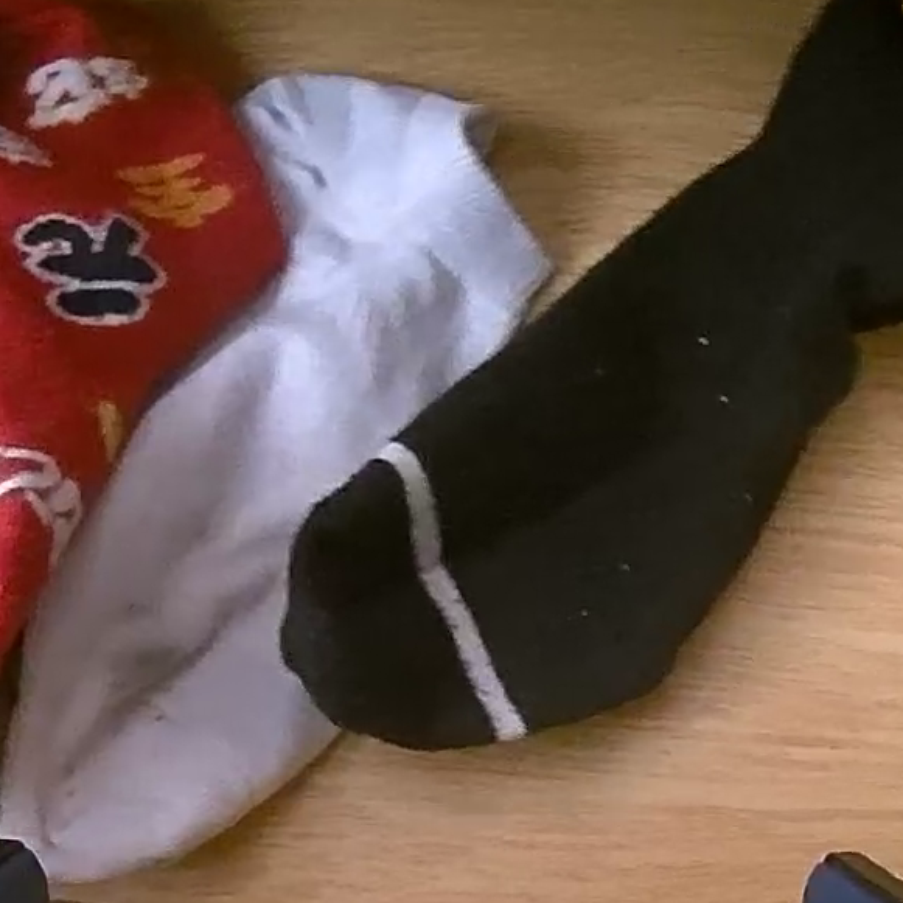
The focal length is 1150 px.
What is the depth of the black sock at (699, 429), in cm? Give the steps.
Physical size ≈ 5.1 cm
Edges: (566, 295), (773, 504)
Size in pixels = sqrt((773 - 566)^2 + (504 - 295)^2) = 294 px
Depth = focal length * physical size / size in pixels = 1150 * 5.1 / 294 = 19.9 cm
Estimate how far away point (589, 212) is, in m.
0.228
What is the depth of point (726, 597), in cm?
20.9
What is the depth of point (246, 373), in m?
0.204
